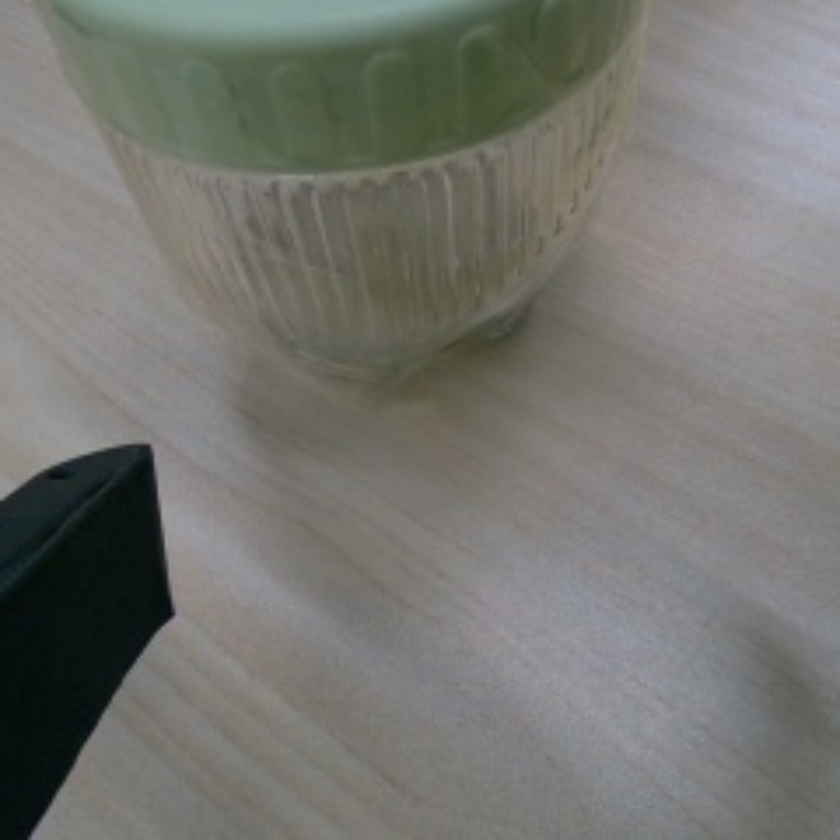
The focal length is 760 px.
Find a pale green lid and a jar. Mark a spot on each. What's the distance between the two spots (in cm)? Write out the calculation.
Pale green lid: at (281, 85), depth: about 7.7 cm
Jar: at (362, 145), depth: about 8.3 cm
Offset in the image plane: about 0.9 cm
Depth offset = 8.3 - 7.7 = 0.6 cm
Distance = sqrt(offset in the image plane^2 + depth offset^2) = sqrt(0.9^2 + 0.6^2) = 1.1 cm
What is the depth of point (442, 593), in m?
0.12
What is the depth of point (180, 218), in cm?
9.9
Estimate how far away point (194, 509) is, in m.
0.13
